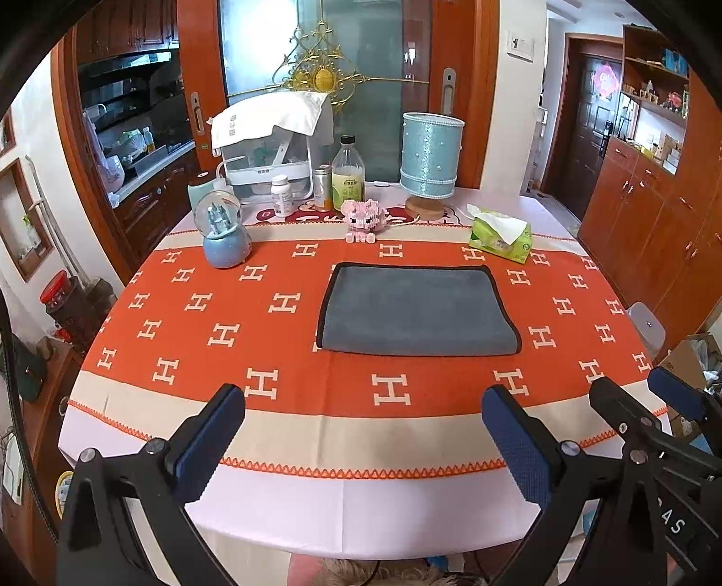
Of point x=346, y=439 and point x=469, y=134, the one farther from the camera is point x=469, y=134.
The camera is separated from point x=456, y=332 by 39.1 centimeters.
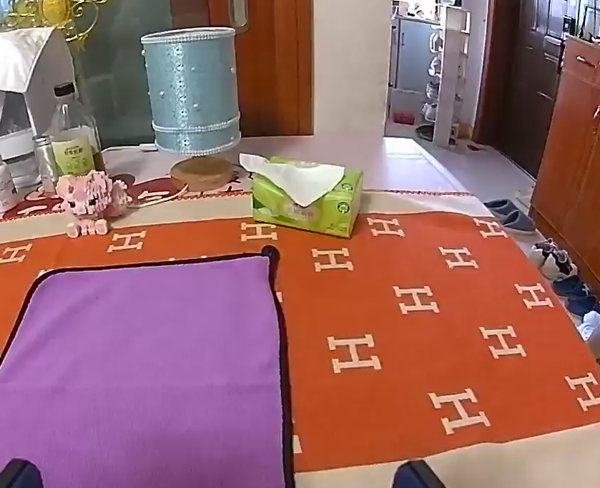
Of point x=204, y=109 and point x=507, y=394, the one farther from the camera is point x=204, y=109.
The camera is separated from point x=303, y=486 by 28.8 centimeters.
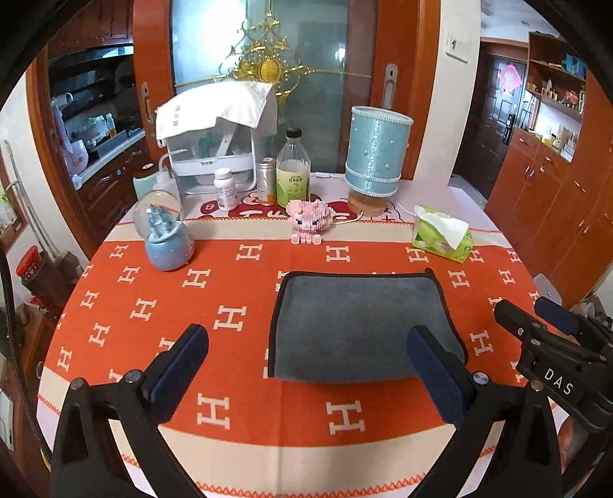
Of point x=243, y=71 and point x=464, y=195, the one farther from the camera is point x=464, y=195.
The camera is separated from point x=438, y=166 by 69.0 centimeters.
